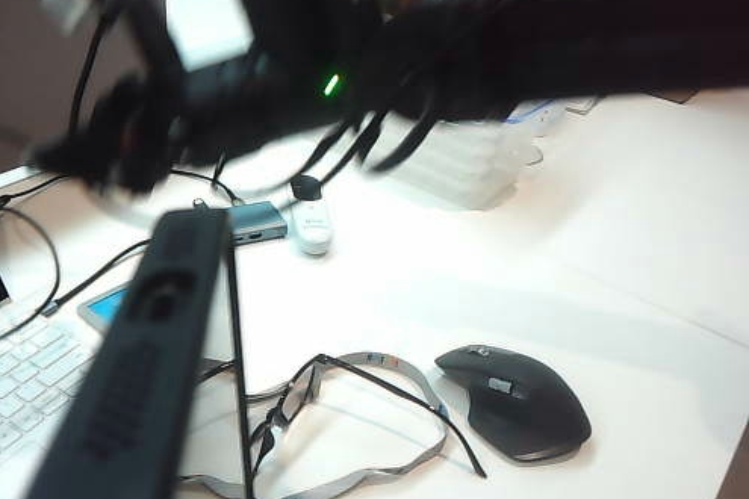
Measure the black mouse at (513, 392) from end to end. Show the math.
True size ≈ 9.7 cm
Endpoints: (488, 346), (550, 460)
Size in the image = √((550 − 488)² + (460 − 346)²) = 130 px
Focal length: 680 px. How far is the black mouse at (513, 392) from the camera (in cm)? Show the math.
Depth = focal length × true size ÷ size in the image = 680 × 9.7 ÷ 130 = 50.7 cm
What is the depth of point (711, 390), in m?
0.580
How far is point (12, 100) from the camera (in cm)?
69.3
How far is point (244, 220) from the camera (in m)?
0.707
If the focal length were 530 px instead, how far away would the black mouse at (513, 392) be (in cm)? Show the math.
Depth = focal length × true size ÷ size in the image = 530 × 9.7 ÷ 130 = 39.5 cm
